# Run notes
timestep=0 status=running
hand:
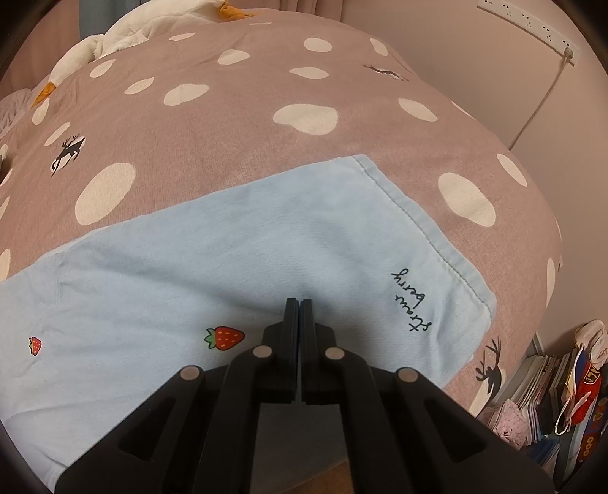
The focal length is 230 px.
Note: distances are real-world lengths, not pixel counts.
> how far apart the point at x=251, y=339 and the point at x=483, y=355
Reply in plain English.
Estimated: 14.7 centimeters.
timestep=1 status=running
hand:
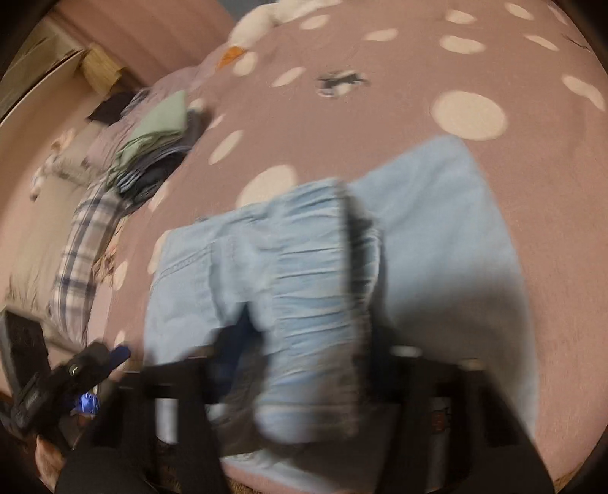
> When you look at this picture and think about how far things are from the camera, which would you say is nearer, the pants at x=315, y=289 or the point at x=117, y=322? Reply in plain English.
Looks like the pants at x=315, y=289.
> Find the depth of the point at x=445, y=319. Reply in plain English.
That's 9.0 centimeters.
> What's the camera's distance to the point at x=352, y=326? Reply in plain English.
Somewhere near 9.0 centimeters.
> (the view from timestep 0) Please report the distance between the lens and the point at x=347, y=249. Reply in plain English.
Around 12.5 centimeters.
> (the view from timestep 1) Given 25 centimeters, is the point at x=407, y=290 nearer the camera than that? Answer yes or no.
Yes.
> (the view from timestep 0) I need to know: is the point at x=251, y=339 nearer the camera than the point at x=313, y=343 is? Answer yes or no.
No.
